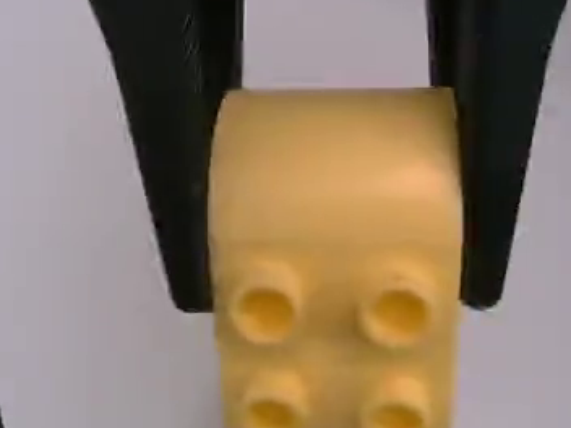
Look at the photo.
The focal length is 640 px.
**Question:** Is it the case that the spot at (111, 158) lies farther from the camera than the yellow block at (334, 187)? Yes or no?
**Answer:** Yes

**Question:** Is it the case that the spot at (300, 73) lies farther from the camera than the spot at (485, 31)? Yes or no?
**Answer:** Yes

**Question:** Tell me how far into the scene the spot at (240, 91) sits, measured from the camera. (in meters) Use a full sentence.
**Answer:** Relative to the camera, the spot at (240, 91) sits at a depth of 0.085 m.

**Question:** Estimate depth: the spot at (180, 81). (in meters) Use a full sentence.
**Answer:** Looking through the camera, the spot at (180, 81) is about 0.071 m away.

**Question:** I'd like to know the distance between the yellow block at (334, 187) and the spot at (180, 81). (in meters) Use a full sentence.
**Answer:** The distance from the yellow block at (334, 187) to the spot at (180, 81) is 0.022 m.

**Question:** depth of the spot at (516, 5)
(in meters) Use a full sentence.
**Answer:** The z-distance from the camera to the spot at (516, 5) is 0.066 m.

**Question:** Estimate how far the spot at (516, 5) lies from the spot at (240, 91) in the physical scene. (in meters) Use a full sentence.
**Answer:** The vector from the spot at (240, 91) to the spot at (516, 5) has a length of 0.037 m.

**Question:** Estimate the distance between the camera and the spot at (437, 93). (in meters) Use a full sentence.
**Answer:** Measured from the camera, the spot at (437, 93) is 0.081 m away.

